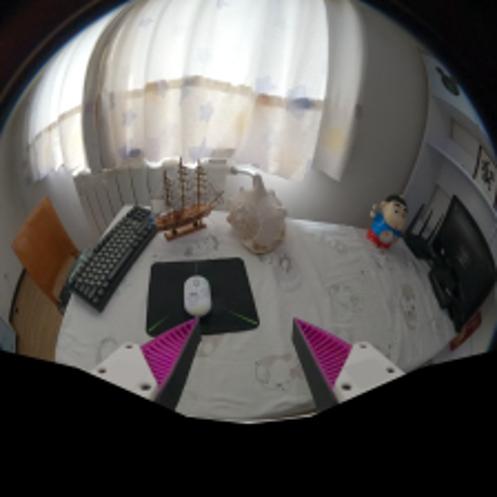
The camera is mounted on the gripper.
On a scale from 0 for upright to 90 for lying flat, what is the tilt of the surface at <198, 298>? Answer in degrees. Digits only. 86
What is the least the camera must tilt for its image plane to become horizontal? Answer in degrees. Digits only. 45
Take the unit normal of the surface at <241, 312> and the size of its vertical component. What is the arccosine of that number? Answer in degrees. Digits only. 1
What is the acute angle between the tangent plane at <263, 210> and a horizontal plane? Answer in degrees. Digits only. 53
